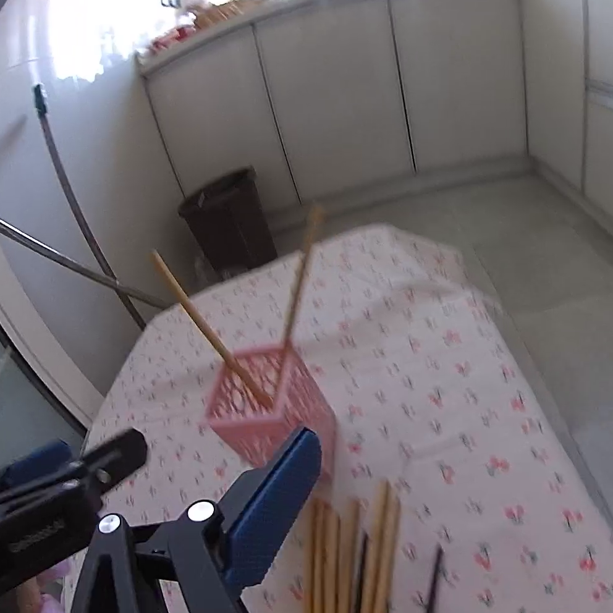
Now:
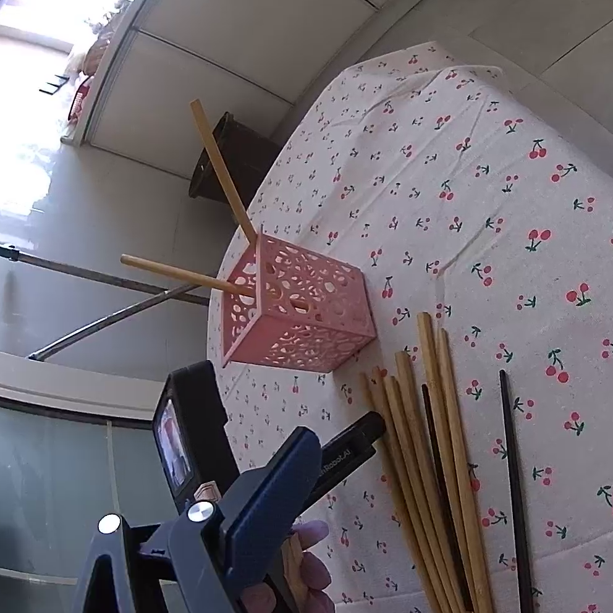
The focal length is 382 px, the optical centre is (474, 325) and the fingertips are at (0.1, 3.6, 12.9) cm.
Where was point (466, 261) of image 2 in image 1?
[435, 457]
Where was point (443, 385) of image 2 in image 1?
[384, 539]
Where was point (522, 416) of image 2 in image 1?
[446, 583]
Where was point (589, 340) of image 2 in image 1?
[514, 546]
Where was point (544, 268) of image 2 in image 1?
[495, 488]
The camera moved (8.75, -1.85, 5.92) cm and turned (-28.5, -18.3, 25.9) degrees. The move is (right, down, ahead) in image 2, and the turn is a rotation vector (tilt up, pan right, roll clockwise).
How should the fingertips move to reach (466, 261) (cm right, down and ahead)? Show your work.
Same point in image 1: (435, 457)
Lens distortion: small
Without the rotation = (435, 457) rotated by (28.5, 18.3, -25.9) degrees = (574, 243)
Disparity in x = 574 − 466 = 108 px
Pixels from centre = 574 − 474 = 100 px
Depth = (focal length × move right − pixels from centre × move ahead) / disparity = (382 × 8.75 − 100 × 5.92) / 108 = (3342.5 − 592) / 108 = 2750.5 / 108 = 25.5 cm
Right of the camera = (x − centre x) × depth / focal length = (466 − 474) × 25.5 / 382 = -0.5 cm
Down from the camera = (y − centre y) × depth / focal length = (261 − 325) × 25.5 / 382 = -4.3 cm
From the fingertips = (right, down, depth) − fingertips = (-0.5, -4.3, 25.5) − (0.1, 3.6, 12.9) = (-0.6, -7.9, 12.6) cm
Between the fingers? no
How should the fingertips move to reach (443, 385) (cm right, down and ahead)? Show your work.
Same point in image 1: (384, 539)
Lens distortion: significant, but it mostly cancels in the depth
Without the rotation = (384, 539) rotated by (28.5, 18.3, -25.9) degrees = (559, 324)
Disparity in x = 559 − 443 = 116 px
Pixels from centre = 559 − 474 = 85 px
Depth = (focal length × move right − pixels from centre × move ahead) / disparity = (382 × 8.75 − 85 × 5.92) / 116 = (3342.5 − 503.2) / 116 = 2839.3 / 116 = 24.5 cm
Right of the camera = (x − centre x) × depth / focal length = (443 − 474) × 24.5 / 382 = -2.0 cm
Down from the camera = (y − centre y) × depth / focal length = (385 − 325) × 24.5 / 382 = 3.8 cm
From the fingertips = (right, down, depth) − fingertips = (-2.0, 3.8, 24.5) − (0.1, 3.6, 12.9) = (-2.1, 0.2, 11.6) cm
Between the fingers? no
